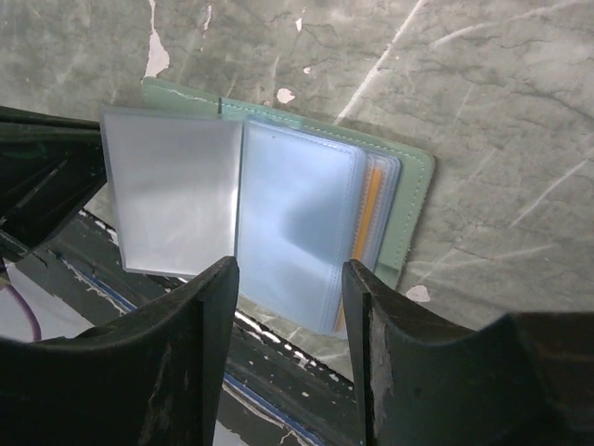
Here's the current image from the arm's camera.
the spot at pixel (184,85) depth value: 187 millimeters.
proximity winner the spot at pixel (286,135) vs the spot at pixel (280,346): The spot at pixel (286,135).
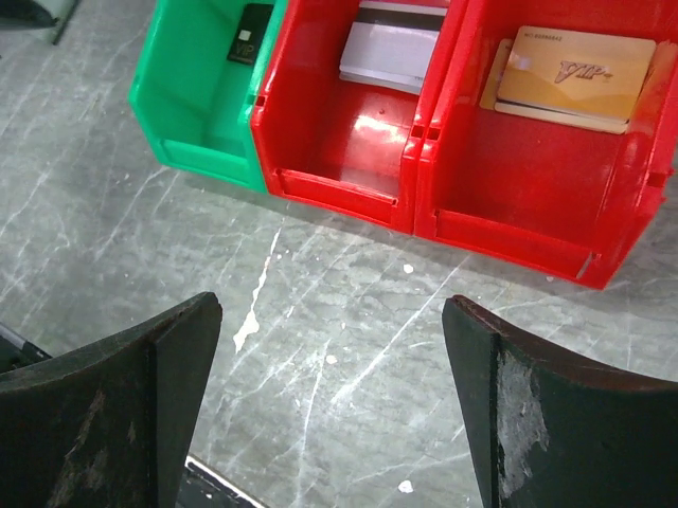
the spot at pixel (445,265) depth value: 307 millimeters.
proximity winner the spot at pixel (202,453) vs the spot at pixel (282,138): The spot at pixel (282,138).
